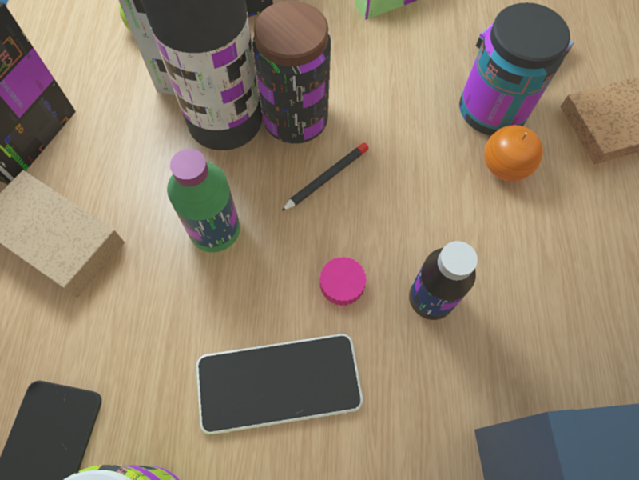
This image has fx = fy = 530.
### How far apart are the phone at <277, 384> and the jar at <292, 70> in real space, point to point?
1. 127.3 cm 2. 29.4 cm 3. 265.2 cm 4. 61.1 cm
2.

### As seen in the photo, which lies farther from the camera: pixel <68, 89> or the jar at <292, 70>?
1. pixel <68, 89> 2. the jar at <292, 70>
1.

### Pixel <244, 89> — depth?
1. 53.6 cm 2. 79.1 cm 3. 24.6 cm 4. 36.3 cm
1.

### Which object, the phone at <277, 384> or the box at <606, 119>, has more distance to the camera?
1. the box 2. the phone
1.

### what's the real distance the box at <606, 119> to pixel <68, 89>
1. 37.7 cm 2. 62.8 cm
2.

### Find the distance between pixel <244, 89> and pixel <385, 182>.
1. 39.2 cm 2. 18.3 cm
2.

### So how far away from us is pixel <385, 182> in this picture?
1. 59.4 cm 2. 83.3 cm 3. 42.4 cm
1.

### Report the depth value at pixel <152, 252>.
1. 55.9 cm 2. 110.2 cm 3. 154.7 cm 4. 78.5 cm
1.

